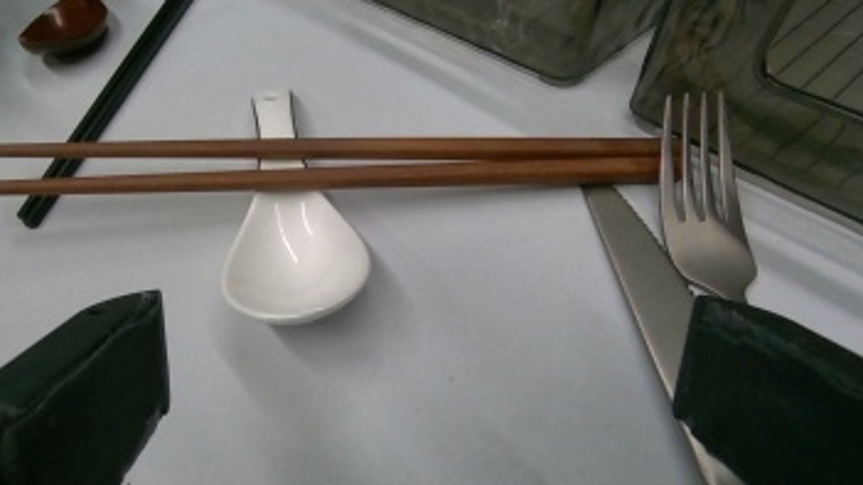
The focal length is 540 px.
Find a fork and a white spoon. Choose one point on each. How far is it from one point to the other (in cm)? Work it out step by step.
Fork: pixel (704, 232), depth ~ 16.0 cm
White spoon: pixel (298, 257), depth ~ 16.2 cm
Offset across the image ~ 12.3 cm
Depth offset = 16.2 - 16.0 = 0.2 cm
Distance = sqrt(offset across the image**2 + depth offset**2) = sqrt(12.3**2 + 0.2**2) = 12.3 cm
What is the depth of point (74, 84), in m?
0.259
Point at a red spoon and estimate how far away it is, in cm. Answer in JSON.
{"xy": [72, 23], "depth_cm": 26.5}
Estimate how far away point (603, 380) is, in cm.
13.8
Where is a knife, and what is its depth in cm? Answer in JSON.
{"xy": [660, 299], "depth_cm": 14.9}
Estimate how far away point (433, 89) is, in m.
0.223
